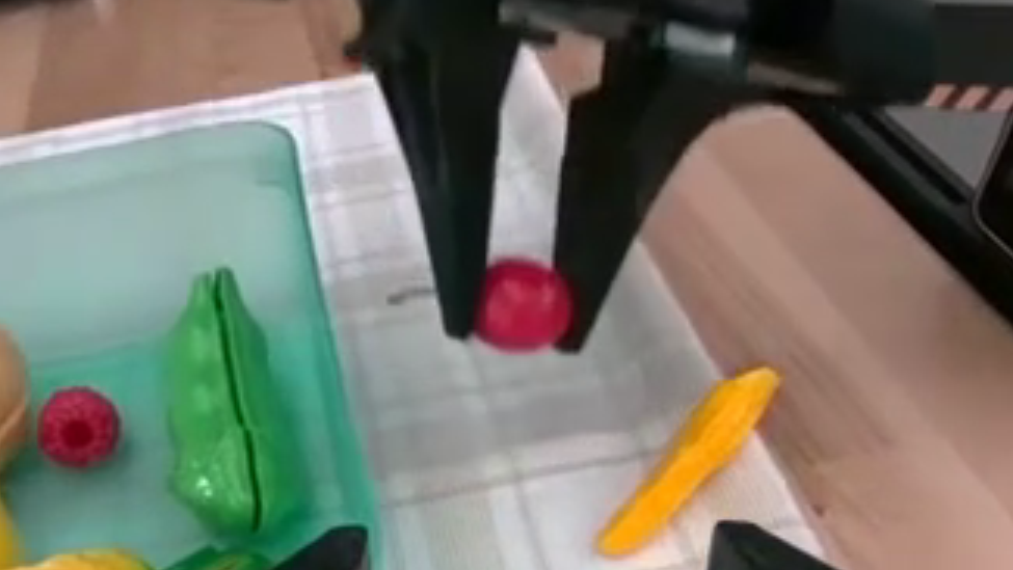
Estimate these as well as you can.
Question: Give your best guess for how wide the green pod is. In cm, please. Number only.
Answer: 2.9

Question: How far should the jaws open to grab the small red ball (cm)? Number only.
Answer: 2.4

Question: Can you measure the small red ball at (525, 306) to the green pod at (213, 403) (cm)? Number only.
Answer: 8.4

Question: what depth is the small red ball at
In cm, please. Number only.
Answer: 24.9

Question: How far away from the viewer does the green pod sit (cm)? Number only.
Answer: 26.1

